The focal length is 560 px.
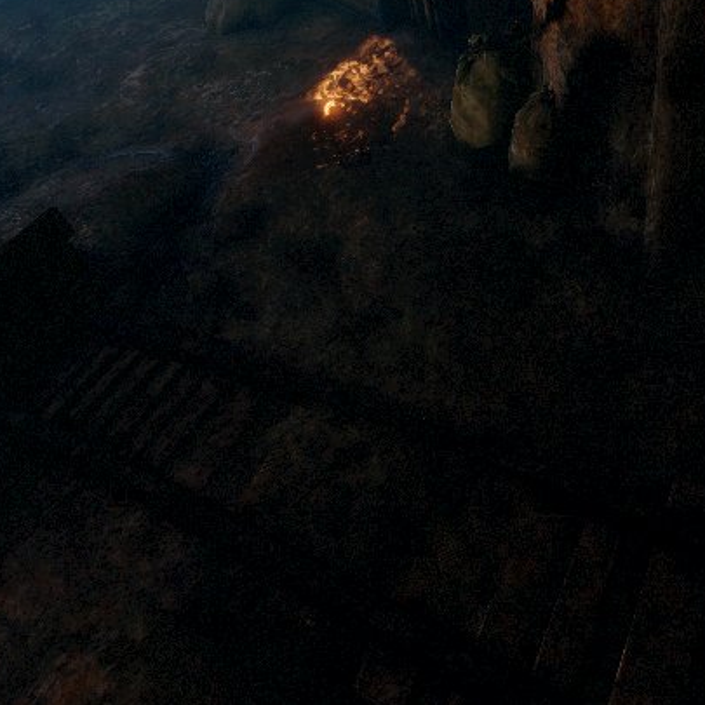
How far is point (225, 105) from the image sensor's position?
5.63m

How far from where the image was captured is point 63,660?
7.63ft

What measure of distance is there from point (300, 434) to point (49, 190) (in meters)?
3.99

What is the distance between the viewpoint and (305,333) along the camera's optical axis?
123 inches

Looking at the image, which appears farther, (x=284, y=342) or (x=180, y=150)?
(x=180, y=150)

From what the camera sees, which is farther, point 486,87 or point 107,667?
point 486,87

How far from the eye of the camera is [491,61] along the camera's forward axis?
3.28 m

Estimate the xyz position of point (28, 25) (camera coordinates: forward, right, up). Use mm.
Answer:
(10280, -5917, 6068)

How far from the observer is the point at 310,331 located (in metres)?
3.12

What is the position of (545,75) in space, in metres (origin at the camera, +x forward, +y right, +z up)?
(3.10, 1.15, 1.65)

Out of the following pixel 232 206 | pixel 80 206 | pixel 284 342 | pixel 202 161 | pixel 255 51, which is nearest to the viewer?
pixel 284 342

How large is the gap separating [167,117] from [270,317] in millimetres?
3710

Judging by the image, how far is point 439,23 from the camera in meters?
4.98

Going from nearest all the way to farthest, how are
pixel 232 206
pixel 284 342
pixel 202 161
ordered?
pixel 284 342
pixel 232 206
pixel 202 161

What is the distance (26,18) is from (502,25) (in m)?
10.6

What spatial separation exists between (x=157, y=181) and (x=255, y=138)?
898 millimetres

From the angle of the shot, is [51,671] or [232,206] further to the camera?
[232,206]

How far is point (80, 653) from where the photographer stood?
7.65ft

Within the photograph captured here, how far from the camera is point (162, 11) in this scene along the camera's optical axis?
28.5 ft

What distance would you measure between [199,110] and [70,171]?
139cm

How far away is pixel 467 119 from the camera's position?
11.6 feet

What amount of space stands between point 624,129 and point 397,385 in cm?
166

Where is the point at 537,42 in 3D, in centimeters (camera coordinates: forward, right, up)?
(319, 113, 191)
